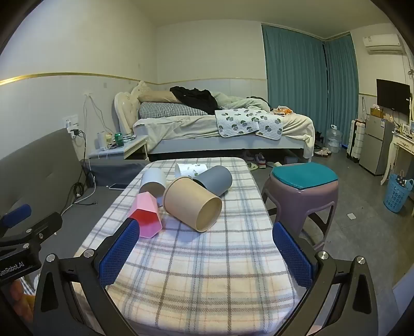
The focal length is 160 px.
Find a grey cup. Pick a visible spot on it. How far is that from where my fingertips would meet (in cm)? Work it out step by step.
Where the fingertips would meet: at (207, 217), depth ~ 12.9 cm
Grey cup: at (215, 180), depth ~ 35.9 cm
Forward = object depth - fingertip depth = 35.9 - 12.9 = 23.0 cm
Right of the fingertips ~ 1.8 cm
Down from the fingertips ~ -2.2 cm
Straight-line distance = sqrt(forward**2 + right**2 + down**2) = sqrt(23.0**2 + 1.8**2 + (-2.2)**2) = 23.2 cm
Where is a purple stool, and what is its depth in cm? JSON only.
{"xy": [301, 191], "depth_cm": 47.6}
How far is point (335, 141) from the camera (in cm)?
203.7
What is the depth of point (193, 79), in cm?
258.6
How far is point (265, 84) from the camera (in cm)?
258.3
